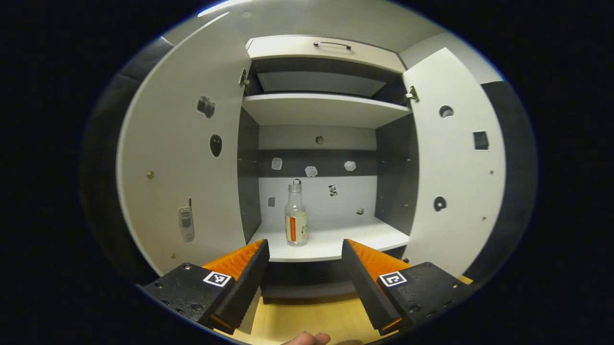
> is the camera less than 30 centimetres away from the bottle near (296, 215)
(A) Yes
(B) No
(B) No
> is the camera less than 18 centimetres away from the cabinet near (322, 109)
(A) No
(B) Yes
(A) No
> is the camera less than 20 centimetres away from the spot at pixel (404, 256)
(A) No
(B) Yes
(A) No
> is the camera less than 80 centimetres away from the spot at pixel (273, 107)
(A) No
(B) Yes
(B) Yes
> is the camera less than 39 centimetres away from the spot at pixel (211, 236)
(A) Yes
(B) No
(A) Yes
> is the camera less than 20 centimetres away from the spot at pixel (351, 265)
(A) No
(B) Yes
(B) Yes
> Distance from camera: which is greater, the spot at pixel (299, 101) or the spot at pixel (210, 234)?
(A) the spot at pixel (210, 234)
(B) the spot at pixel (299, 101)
(B) the spot at pixel (299, 101)
